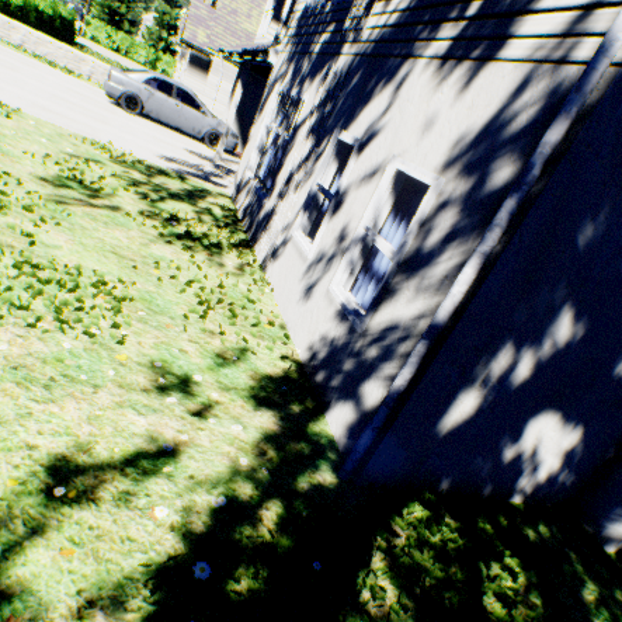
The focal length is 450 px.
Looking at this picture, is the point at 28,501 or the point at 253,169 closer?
the point at 28,501

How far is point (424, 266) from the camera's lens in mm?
3876

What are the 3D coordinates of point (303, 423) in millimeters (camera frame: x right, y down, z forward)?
(-67, 1142, 4421)

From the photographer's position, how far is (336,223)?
5.76 m

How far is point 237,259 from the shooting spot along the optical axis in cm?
787

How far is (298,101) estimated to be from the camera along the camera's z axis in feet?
31.4

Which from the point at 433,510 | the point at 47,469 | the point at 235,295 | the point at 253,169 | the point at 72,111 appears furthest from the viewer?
the point at 72,111

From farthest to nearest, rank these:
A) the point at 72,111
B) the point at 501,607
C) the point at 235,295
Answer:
the point at 72,111 > the point at 235,295 > the point at 501,607

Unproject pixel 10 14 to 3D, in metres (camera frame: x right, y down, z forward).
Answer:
(-12.64, -12.35, 20.61)

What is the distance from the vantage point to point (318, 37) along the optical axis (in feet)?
28.4

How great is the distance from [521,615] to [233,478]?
8.29 feet

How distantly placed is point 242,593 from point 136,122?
1654 cm

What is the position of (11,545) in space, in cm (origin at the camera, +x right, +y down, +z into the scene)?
(-158, 125, 232)

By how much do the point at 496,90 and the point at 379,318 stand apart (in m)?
2.07

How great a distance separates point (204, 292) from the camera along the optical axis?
607 cm

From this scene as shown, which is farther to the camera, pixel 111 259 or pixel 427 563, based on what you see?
pixel 111 259

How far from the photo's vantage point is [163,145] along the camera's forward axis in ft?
47.6

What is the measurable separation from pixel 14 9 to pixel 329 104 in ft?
73.5

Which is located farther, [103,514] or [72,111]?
[72,111]

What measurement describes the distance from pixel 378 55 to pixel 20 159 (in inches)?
234

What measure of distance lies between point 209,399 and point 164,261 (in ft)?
10.0

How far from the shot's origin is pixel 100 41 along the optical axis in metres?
46.2

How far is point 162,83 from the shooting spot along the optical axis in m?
17.0
